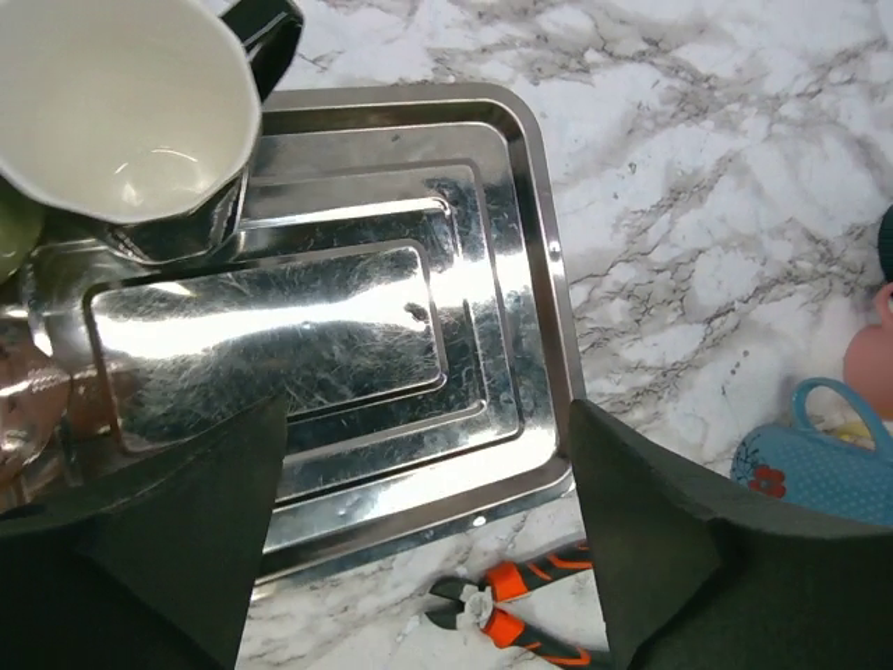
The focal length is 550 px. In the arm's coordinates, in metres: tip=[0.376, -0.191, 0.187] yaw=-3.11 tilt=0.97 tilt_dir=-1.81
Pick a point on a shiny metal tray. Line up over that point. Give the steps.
Shiny metal tray: at (385, 289)
Spot straight below the gripper: (330, 389)
Gap right in the image ≈ 0.031 m
Gap up in the image ≈ 0.057 m
Image right, in the arm's axes = (cos(yaw), sin(yaw)) = (cos(-3.11), sin(-3.11)) = (-1.000, -0.032)
Image up, in the arm's axes = (-sin(yaw), cos(yaw)) = (0.032, -1.000)
Move = gap right × image right + gap up × image up = 0.031 × (-1.000, -0.032) + 0.057 × (0.032, -1.000) = (-0.029, -0.058) m
Goal = tip + move = (0.376, -0.191) + (-0.029, -0.058) = (0.347, -0.249) m
Distance to move = √((-0.029)² + (-0.058)²) = 0.065 m
Lined up to begin with (within 0.02 m)? 0.065 ≥ 0.02, so no
